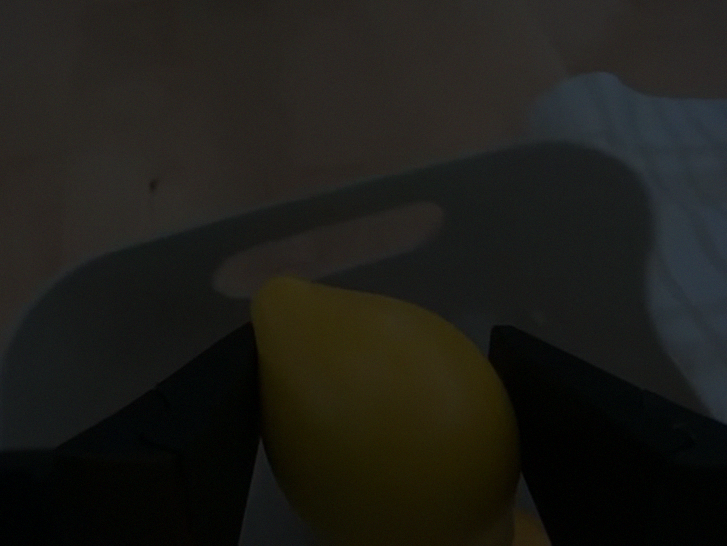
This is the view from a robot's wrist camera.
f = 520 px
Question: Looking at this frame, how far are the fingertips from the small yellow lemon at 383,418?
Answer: The gap is 3.4 centimeters.

